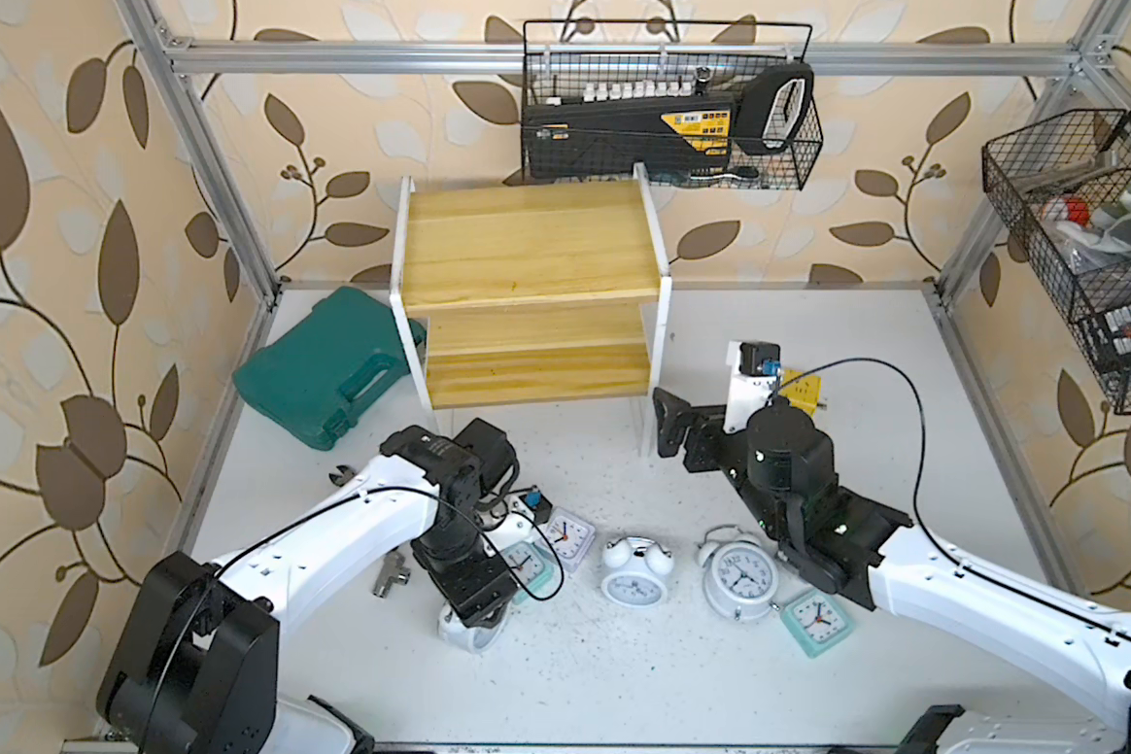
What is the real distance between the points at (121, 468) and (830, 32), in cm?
105.2
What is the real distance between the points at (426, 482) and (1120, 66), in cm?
98.2
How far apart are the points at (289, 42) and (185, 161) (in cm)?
25.1
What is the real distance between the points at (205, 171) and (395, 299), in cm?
52.7
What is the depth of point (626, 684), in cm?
83.3
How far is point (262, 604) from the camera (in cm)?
44.6
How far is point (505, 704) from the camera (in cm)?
82.8
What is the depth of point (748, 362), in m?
0.681
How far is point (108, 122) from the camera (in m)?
0.836
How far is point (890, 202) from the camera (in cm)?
113.3
